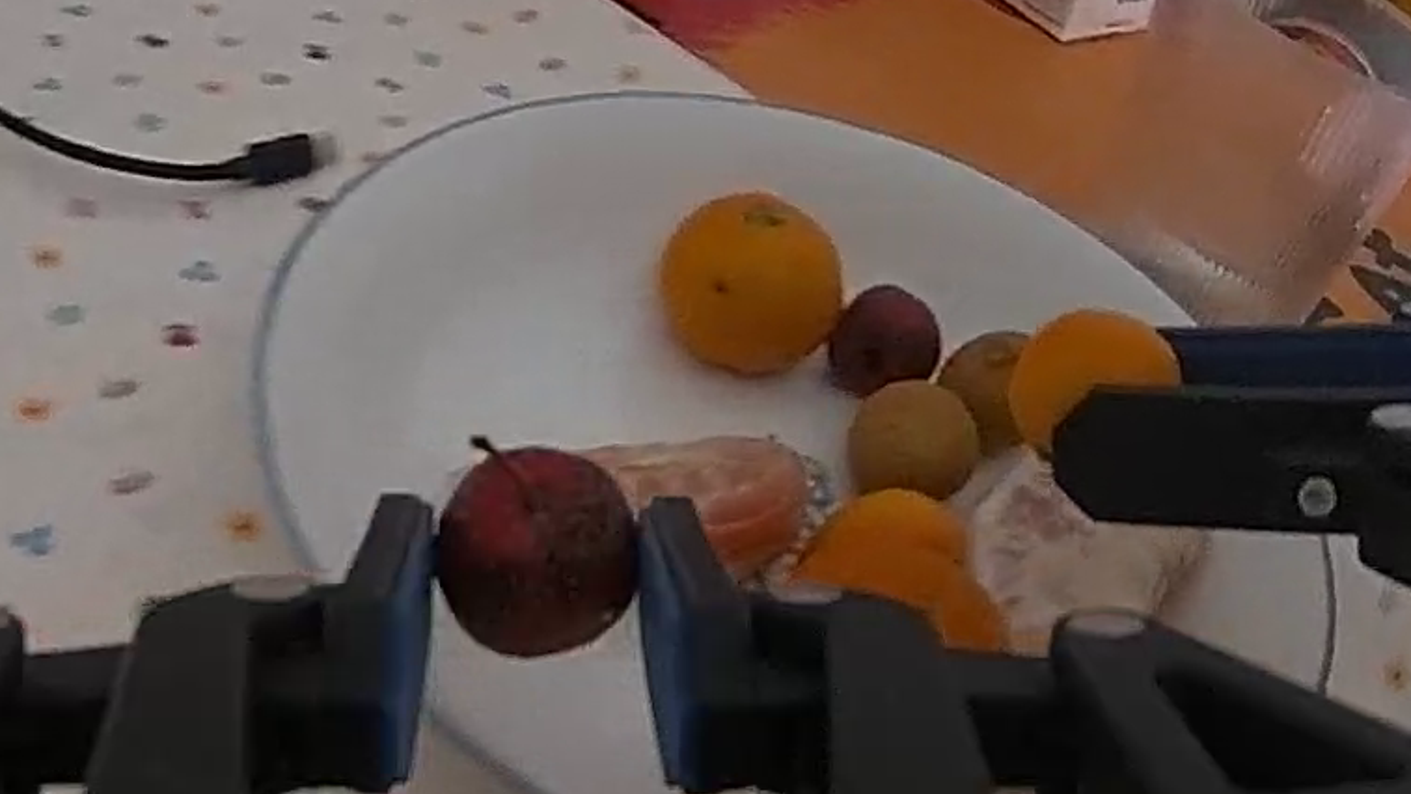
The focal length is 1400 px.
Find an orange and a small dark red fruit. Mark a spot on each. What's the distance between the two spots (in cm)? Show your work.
Orange: pixel (750, 274), depth ~ 28.0 cm
Small dark red fruit: pixel (534, 535), depth ~ 13.8 cm
Gap across the image ~ 4.7 cm
Depth gap = 28.0 - 13.8 = 14.2 cm
Total distance = sqrt(gap across the image**2 + depth gap**2) = sqrt(4.7**2 + 14.2**2) = 15.0 cm
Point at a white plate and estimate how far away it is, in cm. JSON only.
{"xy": [470, 291], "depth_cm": 27.6}
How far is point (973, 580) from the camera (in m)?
0.214
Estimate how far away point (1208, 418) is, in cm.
15.5
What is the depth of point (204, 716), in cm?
8.2
